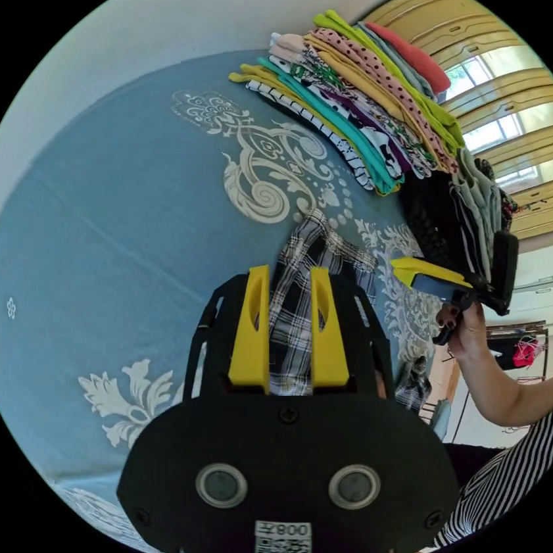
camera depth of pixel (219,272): 19 centimeters
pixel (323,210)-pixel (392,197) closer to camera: pixel (323,210)
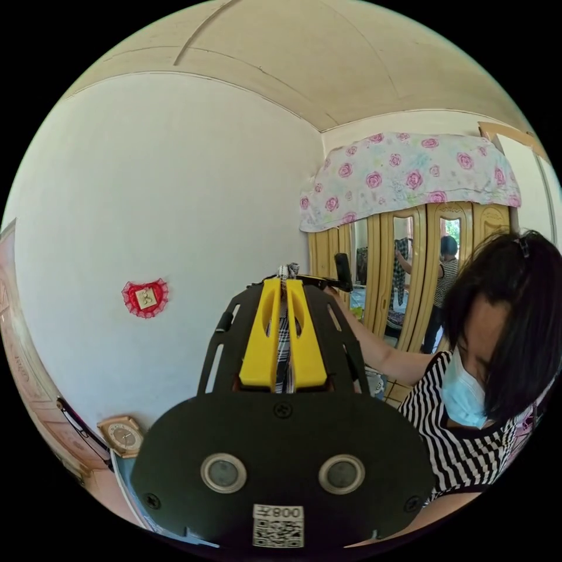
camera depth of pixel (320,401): 5 centimeters
